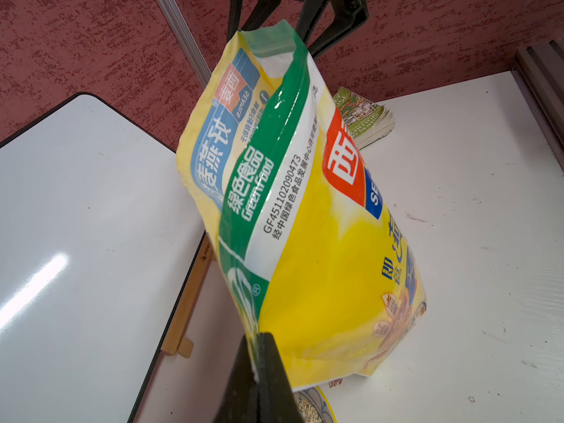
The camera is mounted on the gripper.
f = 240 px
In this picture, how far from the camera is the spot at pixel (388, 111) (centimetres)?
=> 48.3cm
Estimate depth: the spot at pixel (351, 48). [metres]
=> 0.597m
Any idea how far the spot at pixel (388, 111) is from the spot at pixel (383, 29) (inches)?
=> 8.4in
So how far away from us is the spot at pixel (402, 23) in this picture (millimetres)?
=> 541mm
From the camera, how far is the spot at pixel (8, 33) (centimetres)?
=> 34.5cm
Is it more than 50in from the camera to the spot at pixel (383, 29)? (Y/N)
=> N
